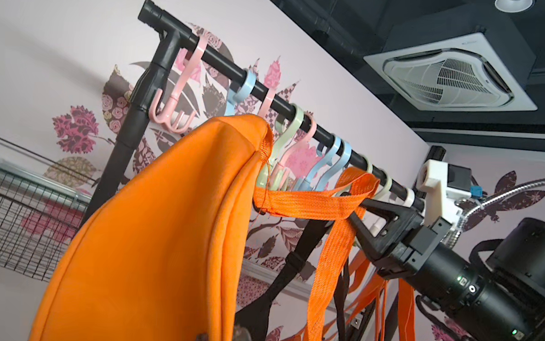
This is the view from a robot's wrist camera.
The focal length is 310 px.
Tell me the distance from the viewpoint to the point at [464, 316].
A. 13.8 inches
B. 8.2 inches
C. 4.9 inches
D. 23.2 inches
A. 13.8 inches
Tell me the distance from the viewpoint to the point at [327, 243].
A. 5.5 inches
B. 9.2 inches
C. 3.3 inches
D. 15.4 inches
D. 15.4 inches
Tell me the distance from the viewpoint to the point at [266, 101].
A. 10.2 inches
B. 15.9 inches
B. 15.9 inches
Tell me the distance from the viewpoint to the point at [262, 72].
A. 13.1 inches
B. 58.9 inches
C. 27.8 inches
C. 27.8 inches
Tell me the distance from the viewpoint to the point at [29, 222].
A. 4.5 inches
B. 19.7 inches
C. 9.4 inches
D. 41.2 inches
B. 19.7 inches
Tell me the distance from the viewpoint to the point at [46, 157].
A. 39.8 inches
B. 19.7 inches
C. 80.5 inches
B. 19.7 inches
